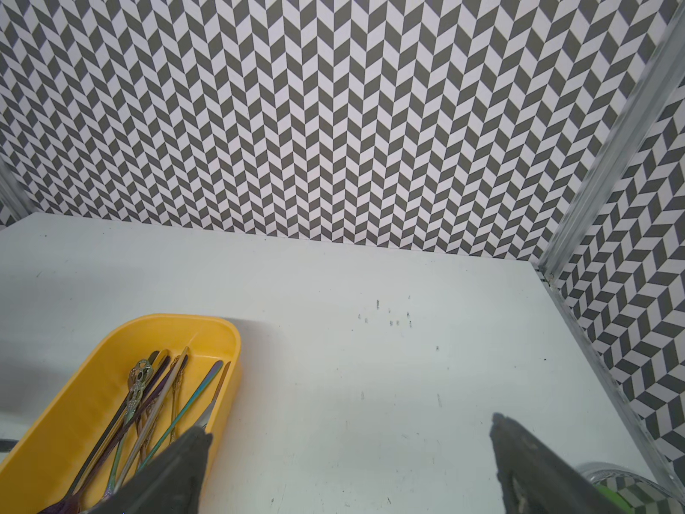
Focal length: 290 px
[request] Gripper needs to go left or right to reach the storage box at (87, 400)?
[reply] Should be left.
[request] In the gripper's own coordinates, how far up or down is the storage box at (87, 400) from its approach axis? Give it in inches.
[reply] Shift 7.0 inches down.
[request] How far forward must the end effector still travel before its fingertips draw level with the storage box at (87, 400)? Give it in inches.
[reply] Something like 6.3 inches.
